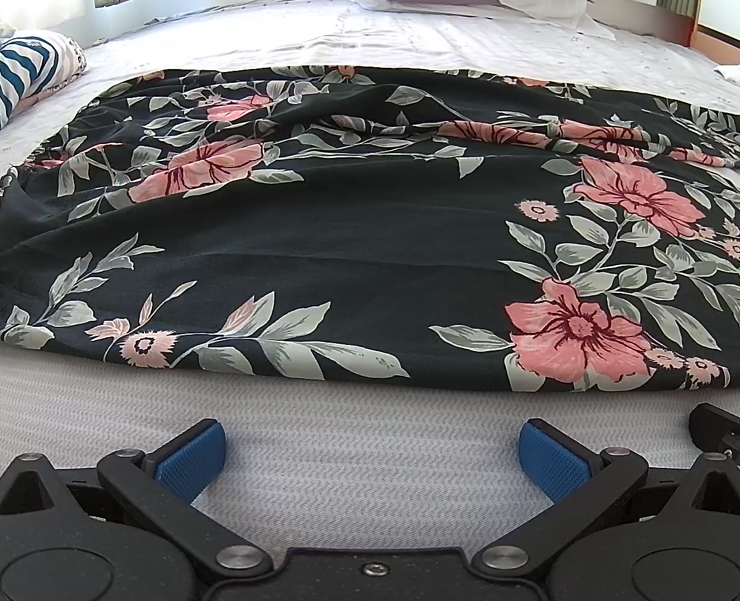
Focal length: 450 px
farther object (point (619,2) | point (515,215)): point (619,2)
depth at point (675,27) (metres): 1.31
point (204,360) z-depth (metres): 0.16
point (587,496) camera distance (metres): 0.07
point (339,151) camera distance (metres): 0.30
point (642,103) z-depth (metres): 0.45
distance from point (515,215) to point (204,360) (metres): 0.18
